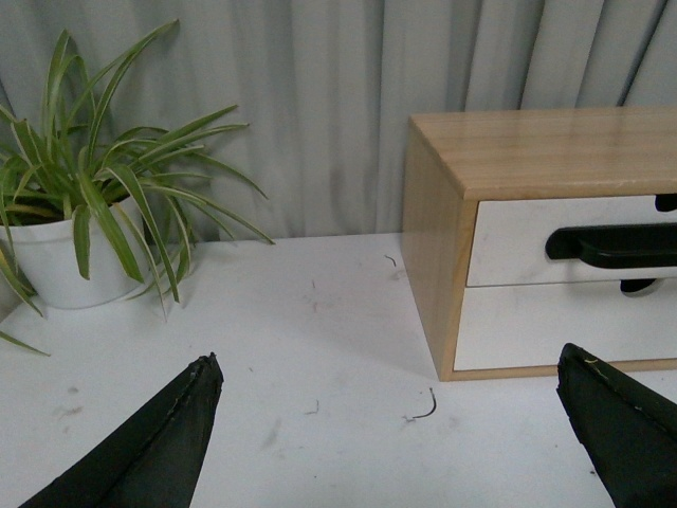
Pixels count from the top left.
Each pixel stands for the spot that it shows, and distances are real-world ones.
What's the as-the-crow-flies distance from pixel (315, 73) to pixel (353, 382)? Reply in plain English.
Answer: They're about 391 mm apart.
Identify whichever of pixel (353, 382) and pixel (315, 73) lies farther from the camera. Reply in plain English.
Answer: Pixel (315, 73) is more distant.
What's the distance from my viewpoint to pixel (22, 219)? Reply in plain English.
Answer: Approximately 486 mm.
Pixel (235, 350) is further than pixel (520, 469) by how much? Reply in plain English.
Answer: by 130 mm
